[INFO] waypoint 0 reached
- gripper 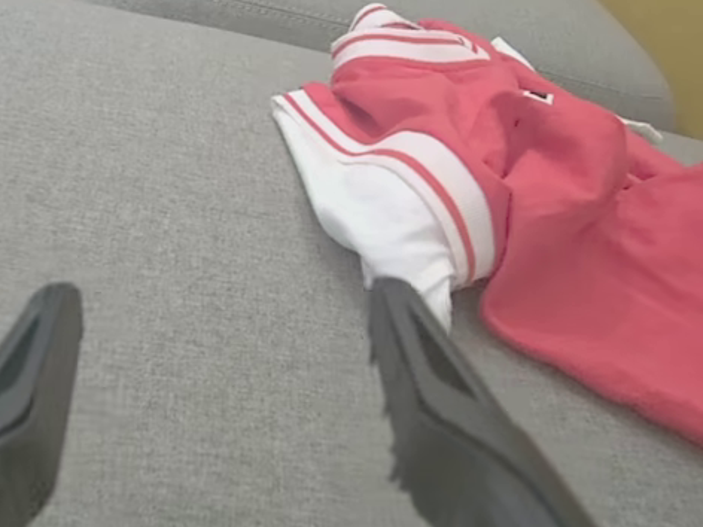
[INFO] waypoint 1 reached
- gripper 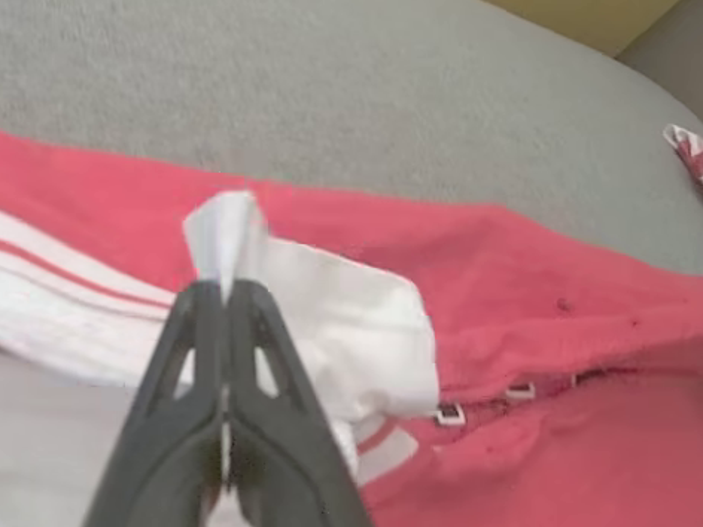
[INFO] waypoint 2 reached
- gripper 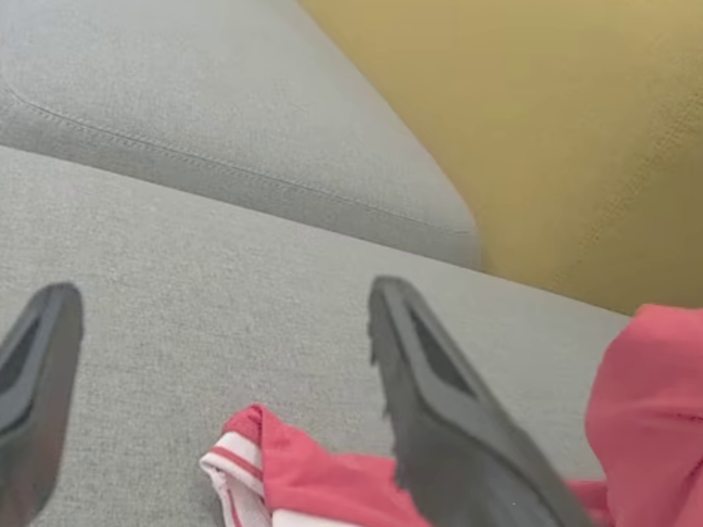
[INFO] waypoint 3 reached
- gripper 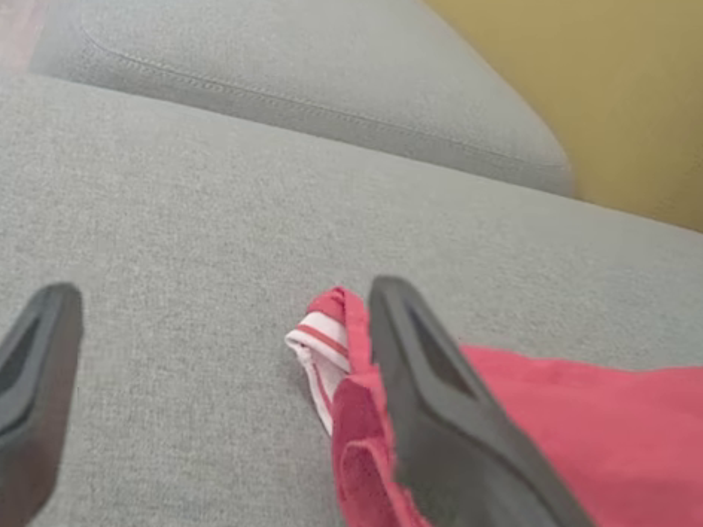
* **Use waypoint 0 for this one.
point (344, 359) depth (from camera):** 23 cm
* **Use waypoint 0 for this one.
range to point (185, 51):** 37 cm
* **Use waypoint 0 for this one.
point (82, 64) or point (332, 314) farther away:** point (82, 64)
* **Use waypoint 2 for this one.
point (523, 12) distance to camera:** 94 cm
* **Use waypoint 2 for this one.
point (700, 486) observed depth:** 22 cm
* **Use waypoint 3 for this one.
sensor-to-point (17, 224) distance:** 29 cm
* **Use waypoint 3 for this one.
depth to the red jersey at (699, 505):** 26 cm
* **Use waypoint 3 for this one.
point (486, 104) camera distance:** 80 cm
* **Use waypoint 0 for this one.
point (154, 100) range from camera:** 31 cm
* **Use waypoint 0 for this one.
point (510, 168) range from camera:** 28 cm
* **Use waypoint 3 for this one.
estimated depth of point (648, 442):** 27 cm
